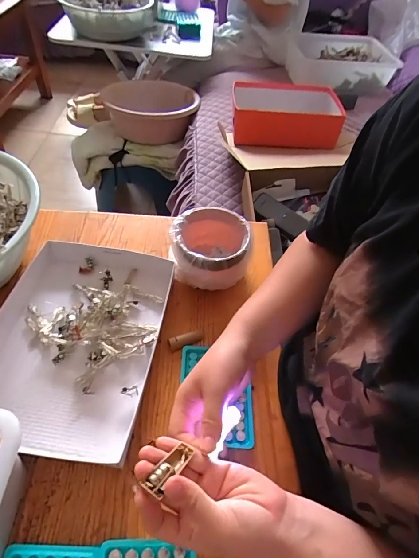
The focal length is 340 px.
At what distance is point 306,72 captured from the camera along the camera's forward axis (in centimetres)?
124.9

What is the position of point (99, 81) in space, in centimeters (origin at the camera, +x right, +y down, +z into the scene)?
(-72.3, -129.5, 224.2)

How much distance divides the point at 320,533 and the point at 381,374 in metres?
0.148

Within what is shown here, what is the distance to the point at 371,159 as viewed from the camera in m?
0.311

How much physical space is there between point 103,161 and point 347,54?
1093 millimetres

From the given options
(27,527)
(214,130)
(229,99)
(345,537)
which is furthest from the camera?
(229,99)

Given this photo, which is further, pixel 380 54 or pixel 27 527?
pixel 380 54

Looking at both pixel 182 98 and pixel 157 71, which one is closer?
pixel 182 98

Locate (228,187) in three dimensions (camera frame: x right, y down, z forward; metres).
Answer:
(0.048, -0.236, 0.881)

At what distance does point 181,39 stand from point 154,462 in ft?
5.236

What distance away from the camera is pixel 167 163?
4.032 feet

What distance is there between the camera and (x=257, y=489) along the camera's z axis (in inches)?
11.55

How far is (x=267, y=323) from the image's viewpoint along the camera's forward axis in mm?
382

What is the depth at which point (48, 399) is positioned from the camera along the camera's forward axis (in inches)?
17.06

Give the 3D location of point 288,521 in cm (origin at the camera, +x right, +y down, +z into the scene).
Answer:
(6.4, 19.8, 28.0)

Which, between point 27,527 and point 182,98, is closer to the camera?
point 27,527

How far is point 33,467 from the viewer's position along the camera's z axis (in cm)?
38.7

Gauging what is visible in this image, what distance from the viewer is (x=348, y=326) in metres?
0.295

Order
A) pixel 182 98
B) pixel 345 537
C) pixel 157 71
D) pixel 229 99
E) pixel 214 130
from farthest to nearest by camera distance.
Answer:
pixel 157 71 → pixel 182 98 → pixel 229 99 → pixel 214 130 → pixel 345 537

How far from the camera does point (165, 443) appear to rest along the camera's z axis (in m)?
0.307

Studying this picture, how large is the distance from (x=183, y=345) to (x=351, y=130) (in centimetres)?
104.9

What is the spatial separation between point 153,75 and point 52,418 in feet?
5.019

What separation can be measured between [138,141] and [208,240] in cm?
76.5
